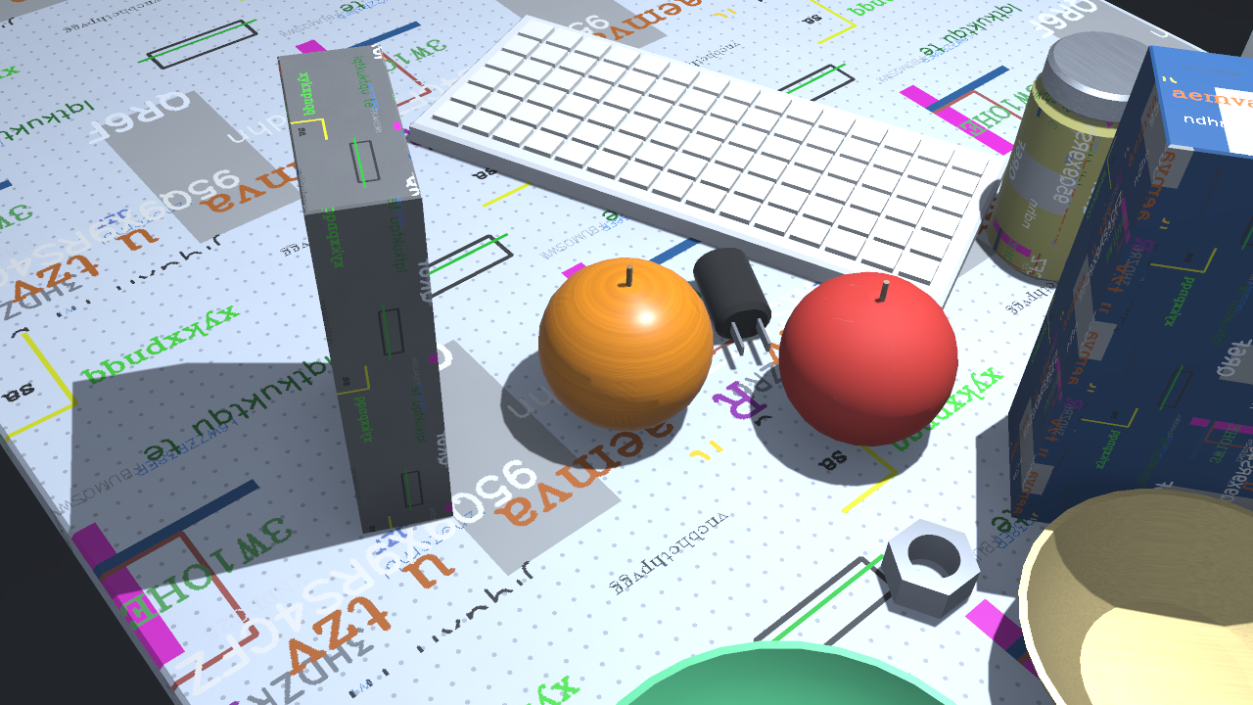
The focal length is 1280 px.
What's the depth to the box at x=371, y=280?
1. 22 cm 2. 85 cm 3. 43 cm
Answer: 3
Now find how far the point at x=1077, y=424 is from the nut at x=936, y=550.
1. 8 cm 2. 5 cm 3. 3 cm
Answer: 1
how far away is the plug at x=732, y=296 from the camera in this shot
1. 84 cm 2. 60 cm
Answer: 2
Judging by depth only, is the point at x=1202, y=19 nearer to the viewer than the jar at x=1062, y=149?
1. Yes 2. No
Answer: 2
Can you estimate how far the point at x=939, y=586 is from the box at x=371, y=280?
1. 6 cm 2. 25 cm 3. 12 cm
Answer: 2
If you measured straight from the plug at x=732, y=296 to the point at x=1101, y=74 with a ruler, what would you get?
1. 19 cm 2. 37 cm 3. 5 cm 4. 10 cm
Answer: 1
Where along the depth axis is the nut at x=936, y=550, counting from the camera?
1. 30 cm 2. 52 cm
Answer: 2
